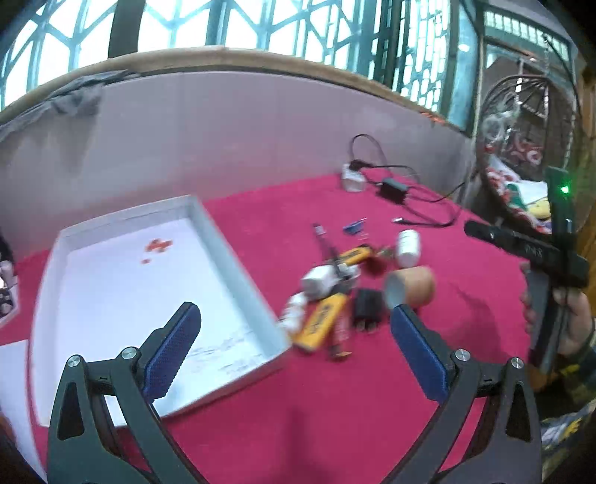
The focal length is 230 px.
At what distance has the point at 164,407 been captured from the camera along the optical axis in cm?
13.6

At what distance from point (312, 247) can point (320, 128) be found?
0.327 meters

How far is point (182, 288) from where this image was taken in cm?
24.7

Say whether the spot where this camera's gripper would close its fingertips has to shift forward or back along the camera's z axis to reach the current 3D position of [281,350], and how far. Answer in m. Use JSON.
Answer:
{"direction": "forward", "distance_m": 0.041}

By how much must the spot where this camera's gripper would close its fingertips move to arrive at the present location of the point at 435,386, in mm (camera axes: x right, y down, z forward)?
(51, 16, -71)

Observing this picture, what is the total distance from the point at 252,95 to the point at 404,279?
0.398 meters

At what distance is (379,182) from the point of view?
553 mm

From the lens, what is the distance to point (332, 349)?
202 mm

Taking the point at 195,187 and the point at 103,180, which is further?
the point at 195,187

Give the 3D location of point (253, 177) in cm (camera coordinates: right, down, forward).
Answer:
(-8.7, -14.1, 46.6)

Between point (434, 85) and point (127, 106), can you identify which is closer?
point (127, 106)

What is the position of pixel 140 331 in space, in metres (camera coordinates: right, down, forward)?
(-0.162, 0.091, 0.189)

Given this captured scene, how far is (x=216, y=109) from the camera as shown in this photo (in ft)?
1.111

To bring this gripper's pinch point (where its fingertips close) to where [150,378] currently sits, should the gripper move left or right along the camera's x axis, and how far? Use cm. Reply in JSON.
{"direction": "left", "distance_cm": 4.9}

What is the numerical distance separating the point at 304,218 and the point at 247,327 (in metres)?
0.239

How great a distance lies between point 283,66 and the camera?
1.282ft

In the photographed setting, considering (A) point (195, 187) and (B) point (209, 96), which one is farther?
(A) point (195, 187)

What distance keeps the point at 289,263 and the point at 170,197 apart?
256 mm

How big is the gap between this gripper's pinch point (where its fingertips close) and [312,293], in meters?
0.122

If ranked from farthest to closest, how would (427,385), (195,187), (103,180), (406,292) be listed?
(195,187)
(103,180)
(406,292)
(427,385)

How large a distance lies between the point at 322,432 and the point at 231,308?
0.521 ft

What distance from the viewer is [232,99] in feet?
1.130

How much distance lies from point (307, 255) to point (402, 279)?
0.147 m

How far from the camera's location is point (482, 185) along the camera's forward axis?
983 millimetres

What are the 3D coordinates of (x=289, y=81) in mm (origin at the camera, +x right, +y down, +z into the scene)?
(-11, -336, 386)

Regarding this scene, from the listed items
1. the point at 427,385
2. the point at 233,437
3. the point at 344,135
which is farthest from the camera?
the point at 344,135

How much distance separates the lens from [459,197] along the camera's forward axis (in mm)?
1764
